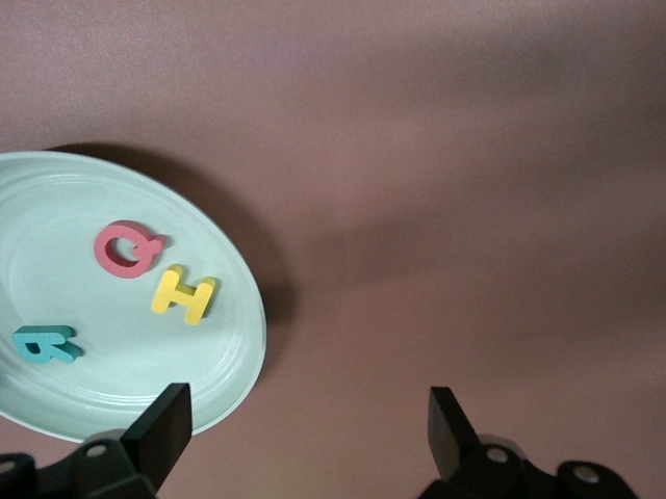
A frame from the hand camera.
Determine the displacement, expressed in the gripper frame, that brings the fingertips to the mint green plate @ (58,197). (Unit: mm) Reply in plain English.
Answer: Approximately 141 millimeters to the left, 88 millimeters up and 61 millimeters forward.
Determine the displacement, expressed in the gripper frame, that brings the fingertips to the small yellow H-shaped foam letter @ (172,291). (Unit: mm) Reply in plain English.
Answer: Approximately 86 millimeters to the left, 34 millimeters up and 76 millimeters forward.
